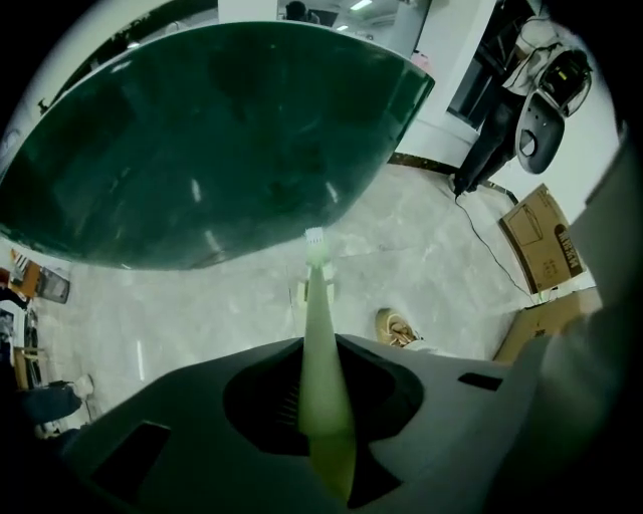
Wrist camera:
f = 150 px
Along the camera's viewing axis, pixel (264, 289) is 46 centimeters out.
Measured from the camera, pixel (385, 174) is 79 centimeters away.
Taking depth into account, pixel (264, 289) and pixel (208, 285) are 20 centimeters apart.
The vector from pixel (284, 253) to pixel (400, 210) has a length of 59 centimeters.
Between pixel (232, 149) and pixel (284, 253), the one that comes first in depth is pixel (232, 149).
The range from the camera to pixel (318, 193) is 32 centimeters.
Between pixel (400, 210) and pixel (208, 285), the one lying at greater depth is pixel (400, 210).
